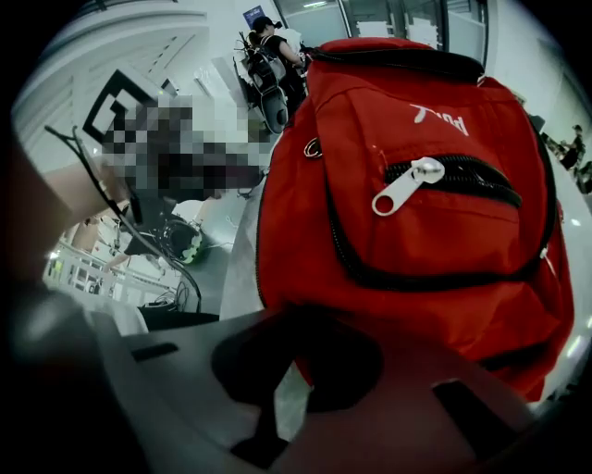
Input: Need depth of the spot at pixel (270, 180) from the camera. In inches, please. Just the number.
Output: 5.7
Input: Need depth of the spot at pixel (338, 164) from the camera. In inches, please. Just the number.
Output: 3.6
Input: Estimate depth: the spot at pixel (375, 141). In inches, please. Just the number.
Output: 2.8
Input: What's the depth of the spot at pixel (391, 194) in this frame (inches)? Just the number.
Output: 2.6
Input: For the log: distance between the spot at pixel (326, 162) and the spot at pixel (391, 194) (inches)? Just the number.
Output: 2.2
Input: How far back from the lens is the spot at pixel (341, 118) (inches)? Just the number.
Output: 3.7
